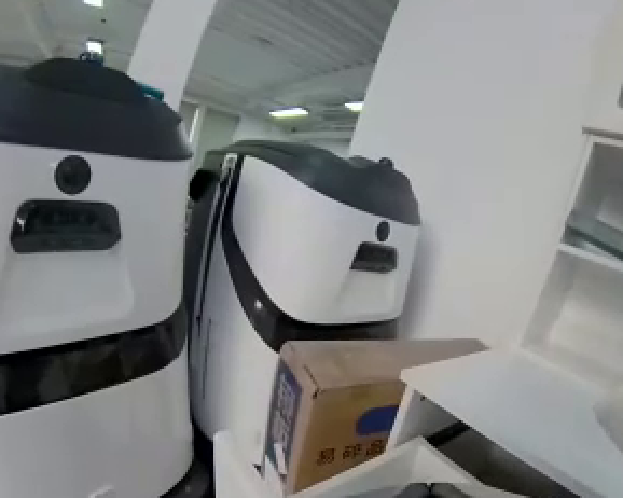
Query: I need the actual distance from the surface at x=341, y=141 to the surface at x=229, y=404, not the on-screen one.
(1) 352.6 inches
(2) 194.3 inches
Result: 2
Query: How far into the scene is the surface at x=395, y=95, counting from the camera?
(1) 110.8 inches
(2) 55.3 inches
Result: 2
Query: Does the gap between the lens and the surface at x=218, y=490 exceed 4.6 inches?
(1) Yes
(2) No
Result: 1
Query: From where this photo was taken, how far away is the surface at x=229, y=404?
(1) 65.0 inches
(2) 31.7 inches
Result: 2
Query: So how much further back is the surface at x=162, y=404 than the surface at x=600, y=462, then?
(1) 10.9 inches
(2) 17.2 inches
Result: 2
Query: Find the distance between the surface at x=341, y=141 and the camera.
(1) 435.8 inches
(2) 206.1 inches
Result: 2
